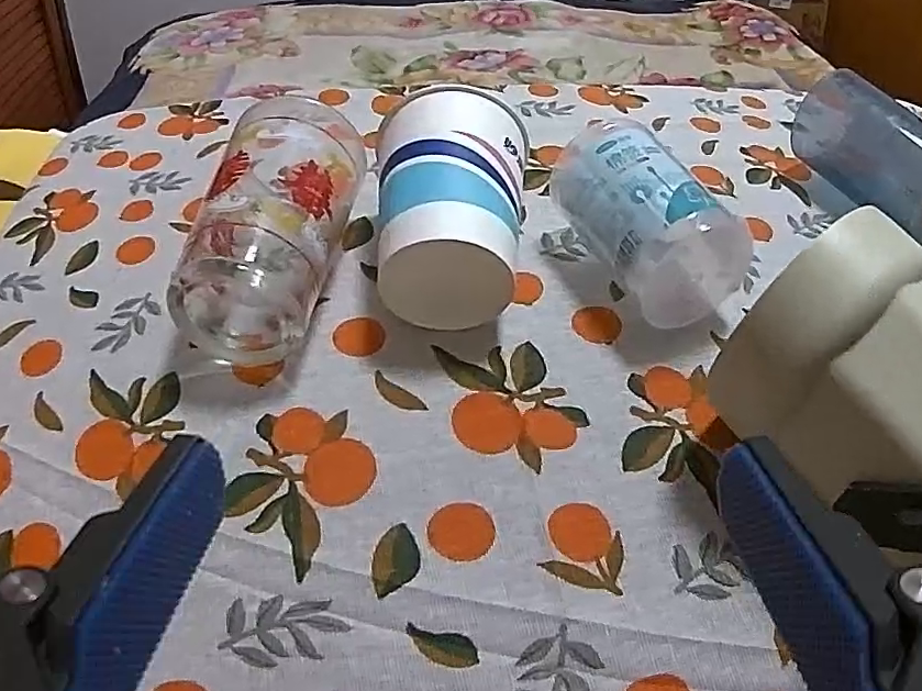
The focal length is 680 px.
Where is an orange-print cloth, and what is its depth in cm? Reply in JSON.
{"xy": [479, 627], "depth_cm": 17.4}
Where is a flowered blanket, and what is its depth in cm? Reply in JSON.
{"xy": [479, 38], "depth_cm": 124.8}
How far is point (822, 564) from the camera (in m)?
0.08
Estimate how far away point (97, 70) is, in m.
2.08
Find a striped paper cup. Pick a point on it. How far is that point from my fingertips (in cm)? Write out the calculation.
Where the fingertips would meet: pixel (473, 434), depth ≈ 13.1 cm
Striped paper cup: pixel (446, 220), depth ≈ 24.0 cm
Ahead = object depth − fingertip depth = 24.0 − 13.1 = 10.9 cm
Right of the fingertips ≈ -1.0 cm
Down from the fingertips ≈ -4.8 cm
Straight-line distance = √(ahead² + right² + down²) = √(10.9² + (-1.0)² + (-4.8)²) = 12.0 cm
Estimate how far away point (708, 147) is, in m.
0.40
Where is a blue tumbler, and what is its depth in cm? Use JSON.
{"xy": [880, 160], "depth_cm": 31.4}
